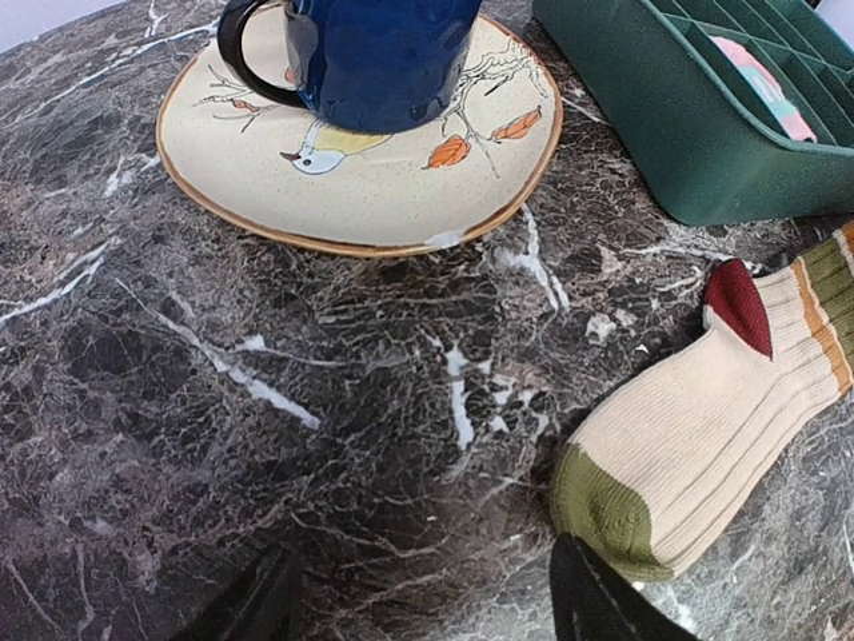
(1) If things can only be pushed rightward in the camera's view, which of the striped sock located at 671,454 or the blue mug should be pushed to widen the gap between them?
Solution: the striped sock
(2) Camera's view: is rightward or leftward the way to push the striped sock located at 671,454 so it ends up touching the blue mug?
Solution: leftward
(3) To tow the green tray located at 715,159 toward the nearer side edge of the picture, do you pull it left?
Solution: no
